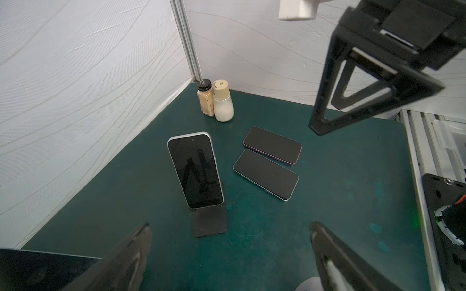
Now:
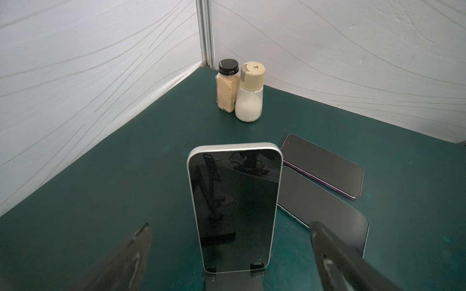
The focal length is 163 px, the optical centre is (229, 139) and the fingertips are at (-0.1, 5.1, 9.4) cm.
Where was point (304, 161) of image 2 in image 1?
[260, 144]
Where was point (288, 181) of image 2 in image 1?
[249, 159]
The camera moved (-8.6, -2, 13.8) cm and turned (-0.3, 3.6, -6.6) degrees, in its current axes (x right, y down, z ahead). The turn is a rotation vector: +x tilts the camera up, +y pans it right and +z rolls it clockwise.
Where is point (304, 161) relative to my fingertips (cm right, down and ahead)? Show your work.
Match in image 1: (260, 144)
Lens distortion: small
Corrected for the turn = (260, 144) rotated by (0.3, -3.6, 6.6) degrees = (249, 146)
Shift in x = 249 - 304 = -55 px
Pixels from centre = 249 - 229 = 20 px
Depth = (focal length * move right - pixels from centre * move ahead) / shift = (163 * (-8.6) - 20 * 13.8) / (-55) = (-1401.8 - 276) / (-55) = -1677.8 / (-55) = 30.5 cm
Right of the camera: about 13.9 cm
Down from the camera: about 3.9 cm
From the fingertips = (right, down, depth) - fingertips = (13.9, 3.9, 30.5) - (-0.1, 5.1, 9.4) = (14.0, -1.2, 21.1) cm
Would the fingertips close on that exact spot? no
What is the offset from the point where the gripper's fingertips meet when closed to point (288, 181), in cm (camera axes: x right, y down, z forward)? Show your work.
Match in image 1: (249, 159)
Lens distortion: small
Corrected for the turn = (249, 159) rotated by (0.3, -3.6, 6.6) degrees = (236, 160)
Shift in x = 236 - 288 = -52 px
Pixels from centre = 236 - 229 = 7 px
Depth = (focal length * move right - pixels from centre * move ahead) / shift = (163 * (-8.6) - 7 * 13.8) / (-52) = (-1401.8 - 96.6) / (-52) = -1498.4 / (-52) = 28.8 cm
Right of the camera: about 10.3 cm
Down from the camera: about 6.9 cm
From the fingertips = (right, down, depth) - fingertips = (10.3, 6.9, 28.8) - (-0.1, 5.1, 9.4) = (10.4, 1.8, 19.4) cm
Would the fingertips close on that exact spot? no
